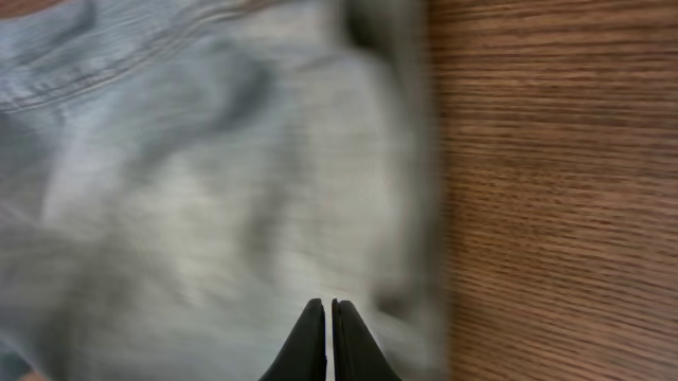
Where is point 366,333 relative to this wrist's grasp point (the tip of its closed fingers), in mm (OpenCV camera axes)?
(6, -5, -24)

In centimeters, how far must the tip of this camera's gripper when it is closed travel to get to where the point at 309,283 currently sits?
3.9

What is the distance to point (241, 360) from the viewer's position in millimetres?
161

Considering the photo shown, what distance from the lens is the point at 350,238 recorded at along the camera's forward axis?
0.12 meters

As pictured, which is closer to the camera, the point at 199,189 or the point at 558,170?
the point at 558,170

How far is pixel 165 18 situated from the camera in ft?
0.46

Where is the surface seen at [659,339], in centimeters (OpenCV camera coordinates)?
(8.0, 3.7, 8.4)

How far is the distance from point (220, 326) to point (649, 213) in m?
0.16

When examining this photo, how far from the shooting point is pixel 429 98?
10.0 cm

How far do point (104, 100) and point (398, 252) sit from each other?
16.5 cm

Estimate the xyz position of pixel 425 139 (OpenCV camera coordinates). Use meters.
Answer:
(0.027, -0.015, 0.102)

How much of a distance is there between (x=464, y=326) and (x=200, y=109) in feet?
0.42

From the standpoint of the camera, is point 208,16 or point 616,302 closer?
point 616,302

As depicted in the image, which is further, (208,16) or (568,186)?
(208,16)

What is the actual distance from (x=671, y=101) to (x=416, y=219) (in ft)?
0.21

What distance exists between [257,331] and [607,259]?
5.13 inches

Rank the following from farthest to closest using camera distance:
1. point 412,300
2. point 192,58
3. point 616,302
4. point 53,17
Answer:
point 53,17 → point 192,58 → point 412,300 → point 616,302

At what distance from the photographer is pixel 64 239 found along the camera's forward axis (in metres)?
0.22

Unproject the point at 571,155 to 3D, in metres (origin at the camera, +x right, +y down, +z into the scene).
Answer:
(0.059, -0.009, 0.086)

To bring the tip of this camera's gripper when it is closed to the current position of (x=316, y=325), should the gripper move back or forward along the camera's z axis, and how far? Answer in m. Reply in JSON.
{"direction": "back", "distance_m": 0.021}

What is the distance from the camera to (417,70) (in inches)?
3.92

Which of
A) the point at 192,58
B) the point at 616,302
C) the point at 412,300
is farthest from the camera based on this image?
the point at 192,58

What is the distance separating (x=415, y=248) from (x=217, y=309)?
103mm

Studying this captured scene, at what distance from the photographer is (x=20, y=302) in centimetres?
25.7

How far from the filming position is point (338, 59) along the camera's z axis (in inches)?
4.34

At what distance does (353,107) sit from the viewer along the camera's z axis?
111 mm

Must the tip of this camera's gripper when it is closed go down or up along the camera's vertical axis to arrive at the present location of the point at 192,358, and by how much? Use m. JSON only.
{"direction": "down", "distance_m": 0.053}
